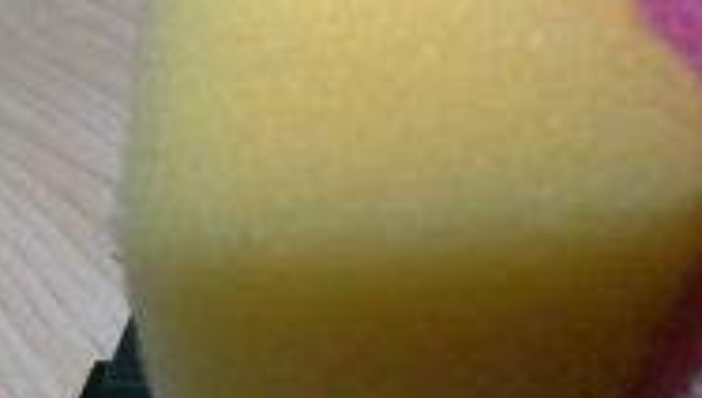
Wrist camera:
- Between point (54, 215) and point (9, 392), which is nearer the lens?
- Point (9, 392)
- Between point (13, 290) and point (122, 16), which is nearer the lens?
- Point (13, 290)
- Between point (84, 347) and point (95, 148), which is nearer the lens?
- Point (84, 347)
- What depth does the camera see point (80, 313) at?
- 22.7 centimetres
